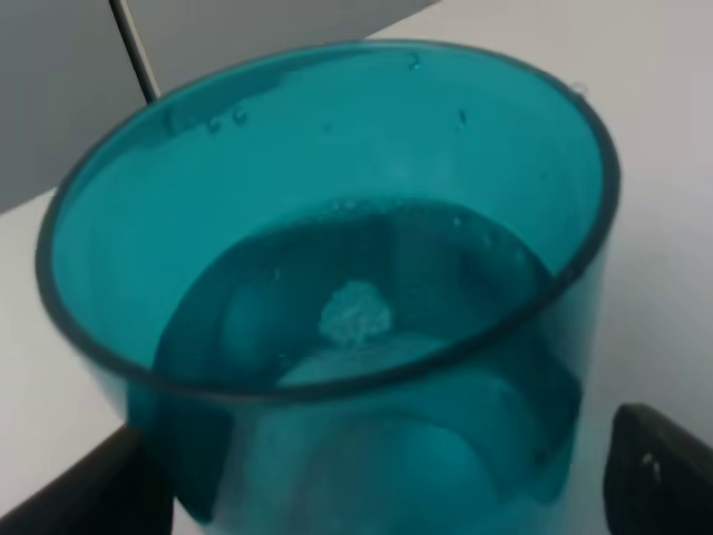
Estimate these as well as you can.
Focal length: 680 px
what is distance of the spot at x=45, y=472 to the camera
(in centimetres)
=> around 19.2 centimetres
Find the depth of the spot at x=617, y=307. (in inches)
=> around 8.0 inches
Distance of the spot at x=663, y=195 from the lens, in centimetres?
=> around 23.4 centimetres
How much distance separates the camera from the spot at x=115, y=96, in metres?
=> around 0.401 metres
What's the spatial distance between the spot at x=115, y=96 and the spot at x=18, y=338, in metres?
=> around 0.210 metres
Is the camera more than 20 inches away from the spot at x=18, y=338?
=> no
